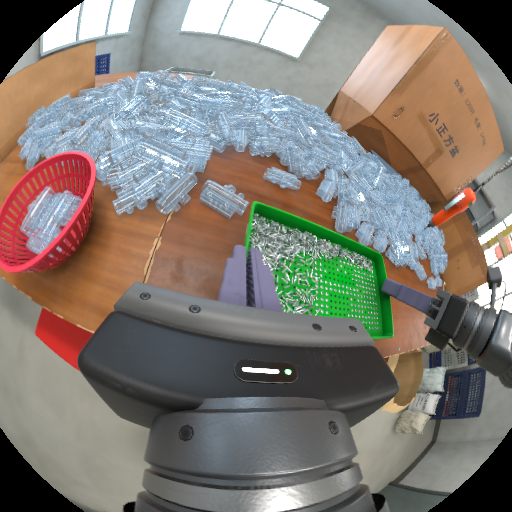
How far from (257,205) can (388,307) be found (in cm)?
26.5

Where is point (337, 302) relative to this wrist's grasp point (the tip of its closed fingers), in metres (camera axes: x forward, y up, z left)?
(0.043, -0.061, -0.121)

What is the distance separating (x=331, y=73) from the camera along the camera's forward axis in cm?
178.3

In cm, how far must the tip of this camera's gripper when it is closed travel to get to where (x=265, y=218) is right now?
8.3

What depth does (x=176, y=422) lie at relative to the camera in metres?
0.026

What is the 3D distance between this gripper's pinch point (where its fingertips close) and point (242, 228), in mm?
121

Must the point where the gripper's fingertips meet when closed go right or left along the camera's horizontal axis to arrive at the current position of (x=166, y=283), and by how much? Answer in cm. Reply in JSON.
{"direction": "left", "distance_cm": 10.5}

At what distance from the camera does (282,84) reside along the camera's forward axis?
2.135 metres

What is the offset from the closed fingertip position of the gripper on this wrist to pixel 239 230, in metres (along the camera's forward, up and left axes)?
(0.108, 0.042, 0.016)

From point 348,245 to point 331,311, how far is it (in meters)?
0.118

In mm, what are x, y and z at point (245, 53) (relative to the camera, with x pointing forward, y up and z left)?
(1653, 3183, 165)

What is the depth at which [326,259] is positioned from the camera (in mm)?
251

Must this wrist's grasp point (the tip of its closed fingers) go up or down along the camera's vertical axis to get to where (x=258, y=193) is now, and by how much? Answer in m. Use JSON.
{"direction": "up", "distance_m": 0.123}

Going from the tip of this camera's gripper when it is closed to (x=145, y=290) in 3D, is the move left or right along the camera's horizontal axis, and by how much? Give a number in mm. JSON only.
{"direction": "left", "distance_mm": 34}

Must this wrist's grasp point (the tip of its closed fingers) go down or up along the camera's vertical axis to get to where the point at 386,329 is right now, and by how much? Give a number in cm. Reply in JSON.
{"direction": "down", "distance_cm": 11.8}

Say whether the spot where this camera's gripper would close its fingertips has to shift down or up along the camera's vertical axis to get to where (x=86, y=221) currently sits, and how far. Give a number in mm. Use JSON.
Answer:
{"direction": "up", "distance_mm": 47}

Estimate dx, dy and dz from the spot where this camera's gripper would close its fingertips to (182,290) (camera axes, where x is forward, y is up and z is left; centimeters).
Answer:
(3.7, -4.2, 8.4)

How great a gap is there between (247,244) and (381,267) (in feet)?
0.837

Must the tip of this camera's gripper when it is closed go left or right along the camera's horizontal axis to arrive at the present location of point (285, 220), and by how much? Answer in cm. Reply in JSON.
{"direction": "right", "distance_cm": 5.0}

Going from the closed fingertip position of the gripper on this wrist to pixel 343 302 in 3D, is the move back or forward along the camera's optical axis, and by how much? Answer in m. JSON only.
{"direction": "forward", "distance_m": 0.048}
